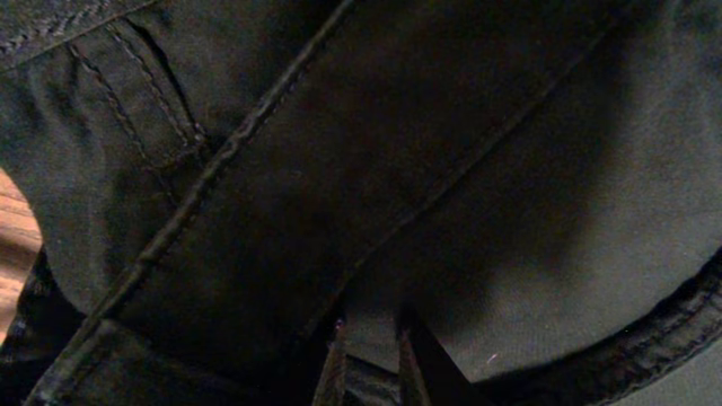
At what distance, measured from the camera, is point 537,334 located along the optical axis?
4.16 inches

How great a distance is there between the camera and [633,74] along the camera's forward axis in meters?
0.090

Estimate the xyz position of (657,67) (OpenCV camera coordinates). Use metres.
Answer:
(0.073, -0.034, 0.090)

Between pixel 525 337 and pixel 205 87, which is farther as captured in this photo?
pixel 525 337

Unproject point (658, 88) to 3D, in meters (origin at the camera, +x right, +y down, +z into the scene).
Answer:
(0.074, -0.029, 0.091)

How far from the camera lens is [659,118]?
0.304 ft

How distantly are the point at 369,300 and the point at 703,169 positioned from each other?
3.73 inches

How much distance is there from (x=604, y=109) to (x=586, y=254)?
0.038m

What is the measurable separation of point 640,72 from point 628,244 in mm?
45

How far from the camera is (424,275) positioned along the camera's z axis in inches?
3.79

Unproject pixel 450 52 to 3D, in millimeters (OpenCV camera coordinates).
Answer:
(20, -36, 86)

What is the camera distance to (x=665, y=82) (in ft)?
0.299

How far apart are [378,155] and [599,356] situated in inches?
3.80

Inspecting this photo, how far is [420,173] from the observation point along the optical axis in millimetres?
91

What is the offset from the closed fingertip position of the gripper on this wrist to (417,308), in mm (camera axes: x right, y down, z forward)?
(16, -6, 3)

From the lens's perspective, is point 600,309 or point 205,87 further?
point 600,309

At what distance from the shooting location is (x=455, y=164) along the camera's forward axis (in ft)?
0.301

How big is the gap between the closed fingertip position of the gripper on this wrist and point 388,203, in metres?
0.035

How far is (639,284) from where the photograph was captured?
0.107 metres

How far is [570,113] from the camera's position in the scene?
0.093 m

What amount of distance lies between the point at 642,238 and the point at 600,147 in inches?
1.19

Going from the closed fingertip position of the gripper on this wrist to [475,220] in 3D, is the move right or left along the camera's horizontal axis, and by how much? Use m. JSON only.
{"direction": "right", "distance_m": 0.030}

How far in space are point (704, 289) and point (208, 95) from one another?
152mm
